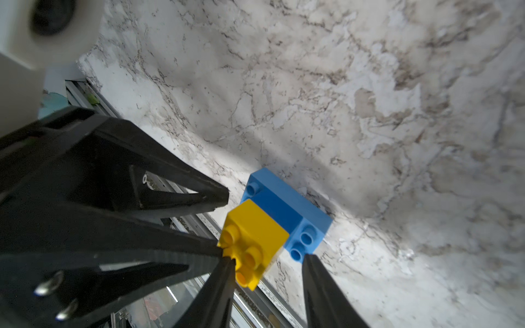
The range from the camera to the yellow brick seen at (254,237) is three inches.
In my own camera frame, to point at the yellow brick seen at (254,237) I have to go up.
